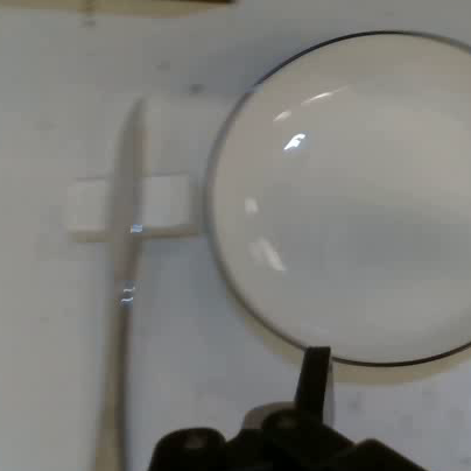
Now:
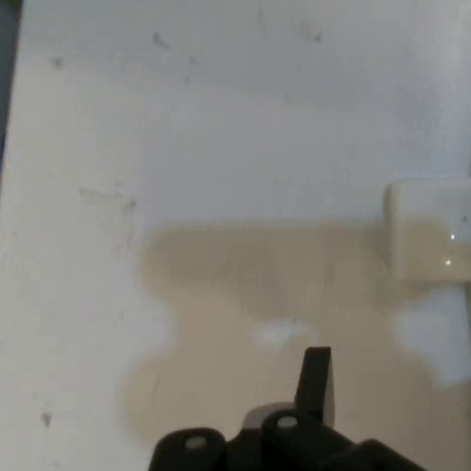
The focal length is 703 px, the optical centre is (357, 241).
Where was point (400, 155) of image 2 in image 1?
[84, 179]
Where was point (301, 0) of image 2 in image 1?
[46, 108]
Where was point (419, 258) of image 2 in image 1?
[74, 220]
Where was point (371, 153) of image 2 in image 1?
[70, 178]
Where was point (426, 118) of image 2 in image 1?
[100, 160]
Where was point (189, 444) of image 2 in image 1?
on the gripper
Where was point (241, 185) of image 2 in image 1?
[0, 198]
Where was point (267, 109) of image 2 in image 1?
[20, 159]
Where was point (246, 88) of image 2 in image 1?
[11, 150]
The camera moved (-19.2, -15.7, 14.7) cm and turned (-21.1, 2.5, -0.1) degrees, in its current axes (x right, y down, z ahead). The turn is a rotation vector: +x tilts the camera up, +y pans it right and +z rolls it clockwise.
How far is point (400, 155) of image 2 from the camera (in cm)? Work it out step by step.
Match in image 1: (84, 179)
Lens distortion: small
With the camera's turn undone = (84, 179) rotated by (21.1, -2.5, 0.1) degrees = (15, -109)
Disparity in x = 15 - 400 = -385 px
Pixels from centre = 15 - 357 = -342 px
Depth = (focal length × move right - pixels from centre × move ahead) / disparity = (703 × (-19.2) - (-342) × 14.7) / (-385) = (-13497.6 - (-5027.4)) / (-385) = -8470.2 / (-385) = 22.0 cm
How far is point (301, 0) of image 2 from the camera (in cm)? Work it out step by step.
Match in image 1: (46, 108)
Lens distortion: small
With the camera's turn undone = (46, 108) rotated by (21.1, -2.5, 0.1) degrees = (-44, -203)
Disparity in x = -44 - 301 = -345 px
Pixels from centre = -44 - 357 = -401 px
Depth = (focal length × move right - pixels from centre × move ahead) / disparity = (703 × (-19.2) - (-401) × 14.7) / (-345) = (-13497.6 - (-5894.7)) / (-345) = -7602.9 / (-345) = 22.0 cm
